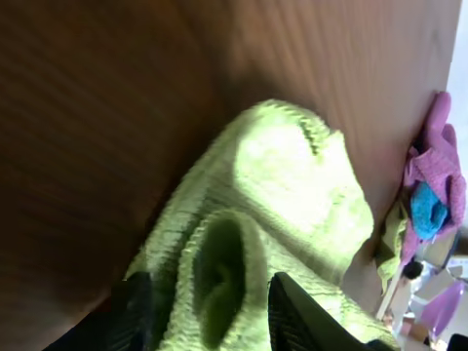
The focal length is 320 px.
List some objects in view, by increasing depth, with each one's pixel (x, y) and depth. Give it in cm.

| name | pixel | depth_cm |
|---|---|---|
| purple cloth | [436, 163] | 42.1 |
| blue cloth | [429, 214] | 46.4 |

